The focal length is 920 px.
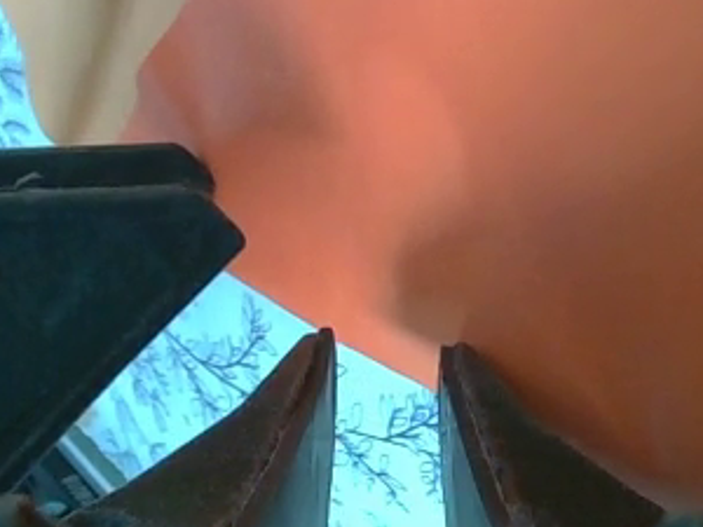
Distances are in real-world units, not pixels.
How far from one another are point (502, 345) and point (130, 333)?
0.057 metres

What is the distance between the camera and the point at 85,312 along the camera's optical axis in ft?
0.457

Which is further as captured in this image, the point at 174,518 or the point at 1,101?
the point at 1,101

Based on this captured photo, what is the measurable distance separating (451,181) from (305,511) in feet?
0.186

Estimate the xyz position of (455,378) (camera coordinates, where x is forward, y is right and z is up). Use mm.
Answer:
(127, 14, -16)

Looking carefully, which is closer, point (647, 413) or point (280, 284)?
point (647, 413)

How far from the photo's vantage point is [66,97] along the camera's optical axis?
263 millimetres

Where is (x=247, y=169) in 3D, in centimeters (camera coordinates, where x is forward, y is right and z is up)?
(19.3, -2.2, 2.0)

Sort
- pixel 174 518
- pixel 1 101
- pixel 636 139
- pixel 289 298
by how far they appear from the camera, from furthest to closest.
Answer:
pixel 1 101 > pixel 289 298 > pixel 636 139 > pixel 174 518

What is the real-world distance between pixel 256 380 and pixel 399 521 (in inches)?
2.04

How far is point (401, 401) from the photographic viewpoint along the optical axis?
172 millimetres

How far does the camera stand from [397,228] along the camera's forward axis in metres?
0.158

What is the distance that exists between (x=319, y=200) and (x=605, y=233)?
0.217 feet

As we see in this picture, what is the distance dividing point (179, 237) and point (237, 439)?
0.049m

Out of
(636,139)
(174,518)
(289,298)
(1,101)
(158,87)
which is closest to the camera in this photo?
(174,518)

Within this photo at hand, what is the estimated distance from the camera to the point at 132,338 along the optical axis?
14.2 centimetres

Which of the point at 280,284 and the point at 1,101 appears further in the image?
the point at 1,101

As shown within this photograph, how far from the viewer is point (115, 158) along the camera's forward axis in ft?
0.647

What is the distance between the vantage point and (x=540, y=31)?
0.399 feet

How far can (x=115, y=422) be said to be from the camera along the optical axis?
30.7 cm

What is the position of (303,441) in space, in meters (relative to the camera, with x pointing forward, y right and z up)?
(0.107, -0.005, -0.020)

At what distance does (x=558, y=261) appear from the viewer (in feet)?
0.429

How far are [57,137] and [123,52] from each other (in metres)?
0.061
